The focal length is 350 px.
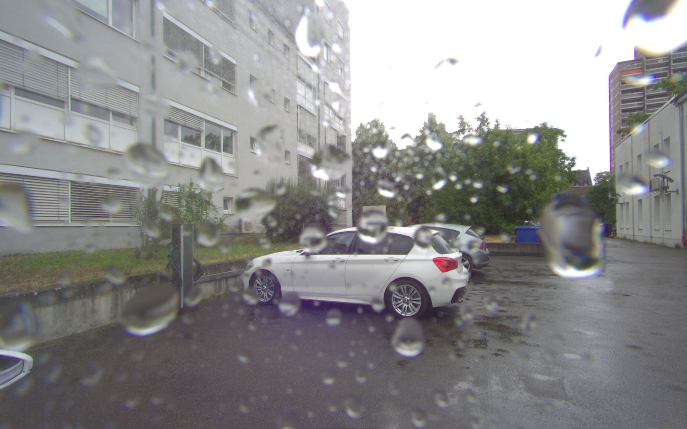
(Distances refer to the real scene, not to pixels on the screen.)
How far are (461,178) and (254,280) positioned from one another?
19733 millimetres

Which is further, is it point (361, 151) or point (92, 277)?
point (361, 151)

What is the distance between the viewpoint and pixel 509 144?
22696 millimetres

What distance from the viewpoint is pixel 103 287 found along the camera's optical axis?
16.6ft

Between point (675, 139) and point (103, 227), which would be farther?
point (675, 139)

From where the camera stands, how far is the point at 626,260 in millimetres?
14707

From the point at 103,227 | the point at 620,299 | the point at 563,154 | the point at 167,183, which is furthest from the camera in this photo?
the point at 563,154

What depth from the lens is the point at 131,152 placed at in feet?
38.2

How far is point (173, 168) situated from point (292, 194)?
14.8ft

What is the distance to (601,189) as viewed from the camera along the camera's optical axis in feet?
253

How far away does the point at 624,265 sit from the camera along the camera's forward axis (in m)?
12.0

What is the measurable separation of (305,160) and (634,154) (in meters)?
27.7

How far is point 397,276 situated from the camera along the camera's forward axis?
5553 millimetres

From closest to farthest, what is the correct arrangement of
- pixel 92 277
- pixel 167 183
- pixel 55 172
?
pixel 92 277
pixel 55 172
pixel 167 183

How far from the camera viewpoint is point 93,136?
10.5 metres

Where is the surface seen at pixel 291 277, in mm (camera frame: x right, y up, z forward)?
(-939, -982, 6303)

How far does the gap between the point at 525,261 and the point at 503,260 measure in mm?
765

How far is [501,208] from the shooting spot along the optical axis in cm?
2366

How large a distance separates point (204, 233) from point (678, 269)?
15226 millimetres

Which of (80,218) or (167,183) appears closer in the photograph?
(80,218)

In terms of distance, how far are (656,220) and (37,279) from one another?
33.3 meters

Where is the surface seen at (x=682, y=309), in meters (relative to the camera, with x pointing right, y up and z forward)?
(5.93, -1.49, 6.14)

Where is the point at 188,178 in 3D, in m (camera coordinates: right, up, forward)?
(-6.08, 1.61, 13.77)
